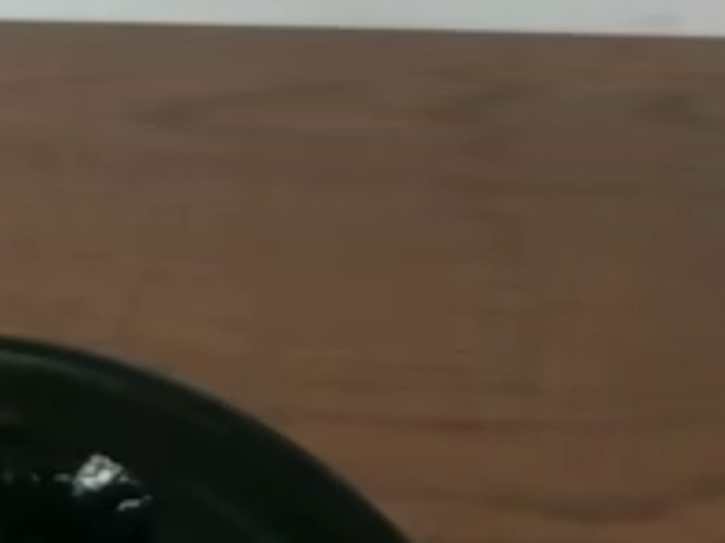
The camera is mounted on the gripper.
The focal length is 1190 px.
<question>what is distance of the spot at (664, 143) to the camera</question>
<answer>Its depth is about 53.0 centimeters.</answer>
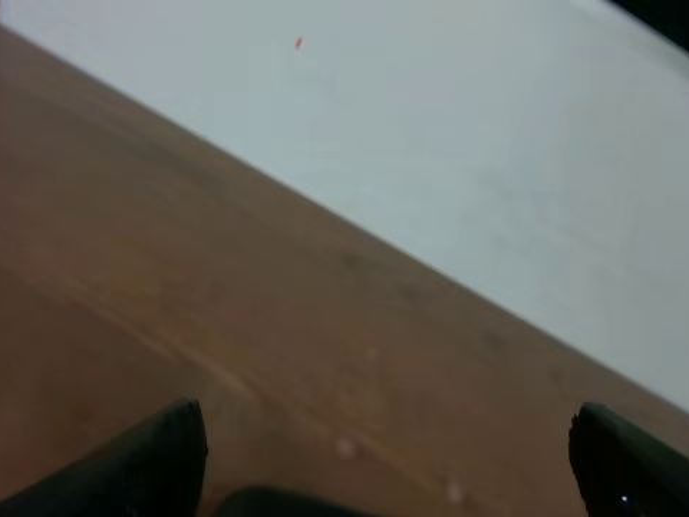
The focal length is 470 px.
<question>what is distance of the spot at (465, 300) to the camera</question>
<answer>Its depth is about 59.4 centimeters.</answer>
